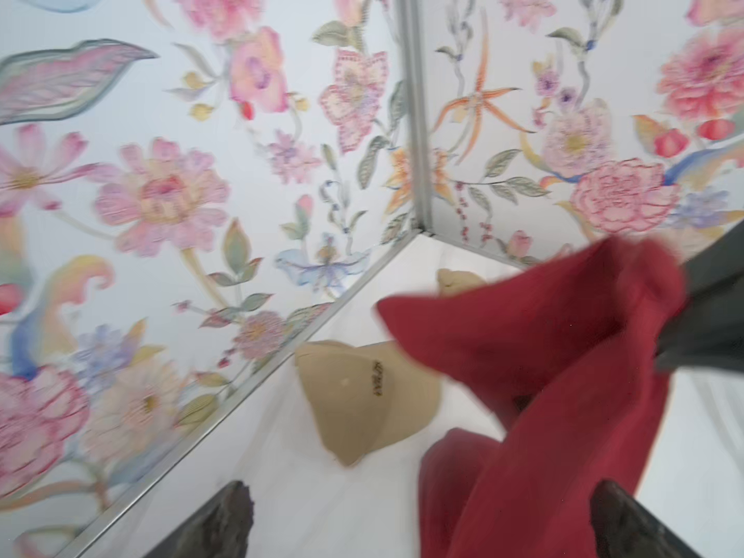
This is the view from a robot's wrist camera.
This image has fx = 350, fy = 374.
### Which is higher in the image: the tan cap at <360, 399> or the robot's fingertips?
The tan cap at <360, 399>

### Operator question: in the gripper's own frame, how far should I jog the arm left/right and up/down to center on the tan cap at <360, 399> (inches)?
Left by 3.3 in; down by 9.1 in

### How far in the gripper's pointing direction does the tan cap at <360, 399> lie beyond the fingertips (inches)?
12.0 in

